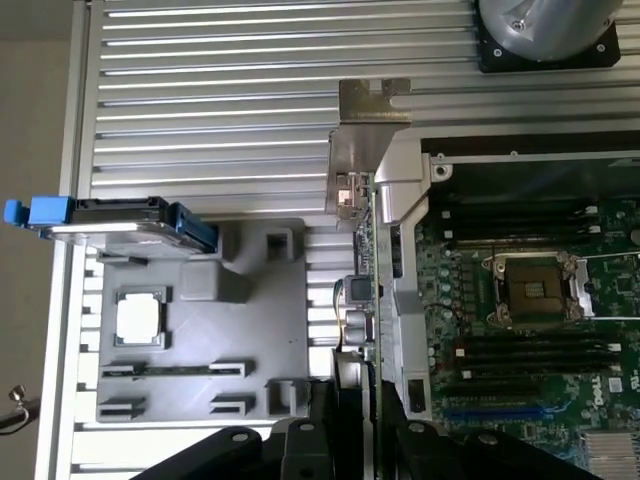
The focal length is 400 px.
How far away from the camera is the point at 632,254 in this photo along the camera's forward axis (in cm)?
40.0

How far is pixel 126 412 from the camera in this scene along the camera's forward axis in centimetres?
37.8

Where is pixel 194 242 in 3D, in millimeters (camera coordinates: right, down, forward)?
(-112, -2, 353)

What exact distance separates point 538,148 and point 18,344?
157.5 cm

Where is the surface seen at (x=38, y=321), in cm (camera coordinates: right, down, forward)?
(-92.9, 25.4, 128.8)

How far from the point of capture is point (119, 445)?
0.402m

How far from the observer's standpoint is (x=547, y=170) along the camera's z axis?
300 millimetres

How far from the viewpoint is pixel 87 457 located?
40.2 centimetres

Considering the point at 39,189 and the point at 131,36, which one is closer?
the point at 131,36

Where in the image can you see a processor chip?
(139, 321)

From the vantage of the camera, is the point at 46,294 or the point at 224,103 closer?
the point at 224,103

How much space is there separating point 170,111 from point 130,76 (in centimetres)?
7.2

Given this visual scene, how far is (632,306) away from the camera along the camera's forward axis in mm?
391

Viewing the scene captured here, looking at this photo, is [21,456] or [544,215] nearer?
[544,215]

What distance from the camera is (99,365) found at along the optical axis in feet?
1.341

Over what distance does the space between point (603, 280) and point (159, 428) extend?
480 mm

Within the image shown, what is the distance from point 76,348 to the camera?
42.1 cm

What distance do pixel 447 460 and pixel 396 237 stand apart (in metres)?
0.196
